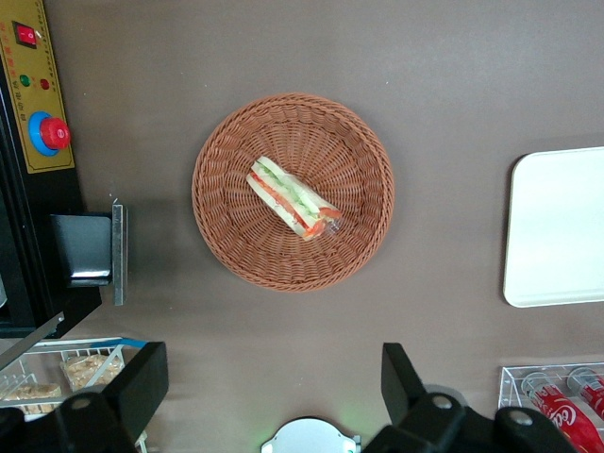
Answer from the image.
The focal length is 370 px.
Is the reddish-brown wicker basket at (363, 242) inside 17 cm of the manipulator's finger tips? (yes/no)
No.
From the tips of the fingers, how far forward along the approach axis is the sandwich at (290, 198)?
0.338 m.
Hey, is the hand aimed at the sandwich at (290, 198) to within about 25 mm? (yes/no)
No.
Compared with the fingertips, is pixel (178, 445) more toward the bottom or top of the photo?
Bottom.
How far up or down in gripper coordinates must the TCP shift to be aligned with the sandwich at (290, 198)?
Up by 0.041 m.
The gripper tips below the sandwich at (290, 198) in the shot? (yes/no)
Yes.
